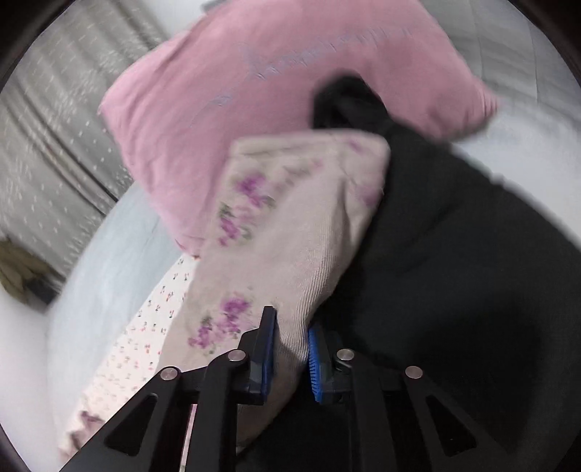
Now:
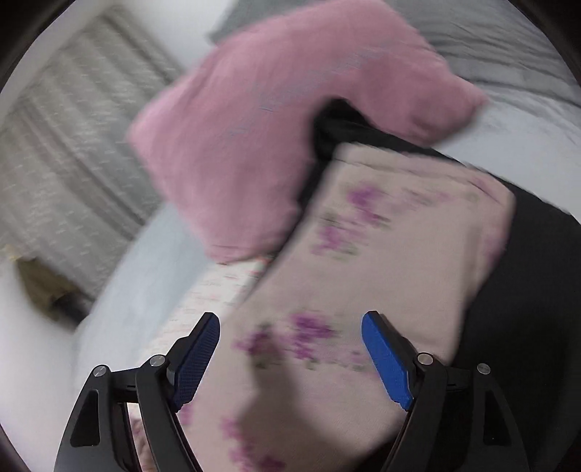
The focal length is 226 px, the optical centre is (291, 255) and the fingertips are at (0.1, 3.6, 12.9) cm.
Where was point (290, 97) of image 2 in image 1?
[291, 66]
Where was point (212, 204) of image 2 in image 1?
[182, 186]
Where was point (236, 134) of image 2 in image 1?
[218, 103]
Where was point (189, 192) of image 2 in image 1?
[156, 171]
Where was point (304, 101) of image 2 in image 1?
[309, 72]
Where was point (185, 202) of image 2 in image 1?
[152, 181]
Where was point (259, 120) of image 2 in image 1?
[249, 88]
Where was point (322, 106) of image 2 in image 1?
[331, 81]
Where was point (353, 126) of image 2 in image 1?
[369, 108]
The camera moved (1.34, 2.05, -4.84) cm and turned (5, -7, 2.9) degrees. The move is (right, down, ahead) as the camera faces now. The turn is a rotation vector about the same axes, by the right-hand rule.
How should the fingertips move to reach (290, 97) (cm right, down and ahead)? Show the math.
Same point in image 1: (291, 66)
Lens distortion: too large to triangulate
Depth by eye ≈ 23.1 cm
Right of the camera ≈ -0.2 cm
Down from the camera ≈ -19.6 cm
From the fingertips = (right, down, depth) - fingertips = (-0.2, -19.6, 23.1) - (0.1, 3.6, 12.9) = (-0.3, -23.2, 10.2) cm
Would closing now pinch that exact spot? no
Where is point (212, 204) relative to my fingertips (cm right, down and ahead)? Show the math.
Same point in image 1: (182, 186)
Lens distortion: too large to triangulate
Depth by eye ≈ 28.8 cm
Right of the camera ≈ -10.7 cm
Down from the camera ≈ -6.9 cm
From the fingertips = (right, down, depth) - fingertips = (-10.7, -6.9, 28.8) - (0.1, 3.6, 12.9) = (-10.8, -10.5, 15.9) cm
Would closing now pinch that exact spot? no
